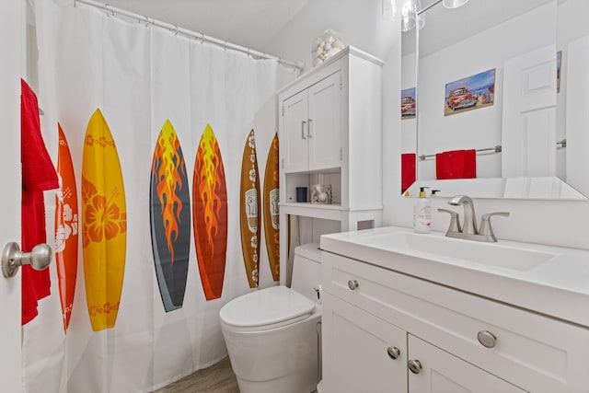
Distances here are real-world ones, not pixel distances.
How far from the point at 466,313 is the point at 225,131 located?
63.3 inches

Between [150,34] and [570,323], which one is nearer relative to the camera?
[570,323]

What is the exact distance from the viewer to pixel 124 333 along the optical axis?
1489mm

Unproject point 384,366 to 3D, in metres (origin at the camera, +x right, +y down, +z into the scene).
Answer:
(0.29, 0.55, 0.88)

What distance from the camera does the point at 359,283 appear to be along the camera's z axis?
3.21 ft

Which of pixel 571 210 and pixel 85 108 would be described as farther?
pixel 85 108

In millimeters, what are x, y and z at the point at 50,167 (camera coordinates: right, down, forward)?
(-855, -103, 956)

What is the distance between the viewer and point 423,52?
1.31 m

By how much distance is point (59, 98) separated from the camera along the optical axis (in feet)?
4.40

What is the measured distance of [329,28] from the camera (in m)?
1.85

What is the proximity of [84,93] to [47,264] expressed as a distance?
1.23m

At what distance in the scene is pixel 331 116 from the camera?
148 centimetres

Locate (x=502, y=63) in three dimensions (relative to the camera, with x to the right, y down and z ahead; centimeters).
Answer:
(79, -50, 103)

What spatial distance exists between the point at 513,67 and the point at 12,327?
1579 mm

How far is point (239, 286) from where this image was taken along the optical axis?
188 centimetres

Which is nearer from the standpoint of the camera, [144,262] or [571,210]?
[571,210]

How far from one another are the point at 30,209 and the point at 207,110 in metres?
1.06

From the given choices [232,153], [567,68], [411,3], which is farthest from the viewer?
[232,153]

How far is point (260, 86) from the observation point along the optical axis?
194 centimetres

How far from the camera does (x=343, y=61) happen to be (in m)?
1.37

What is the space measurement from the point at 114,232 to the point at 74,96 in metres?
0.71

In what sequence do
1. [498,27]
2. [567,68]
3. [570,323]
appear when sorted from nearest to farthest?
[570,323] < [567,68] < [498,27]

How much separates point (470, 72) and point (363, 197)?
702mm
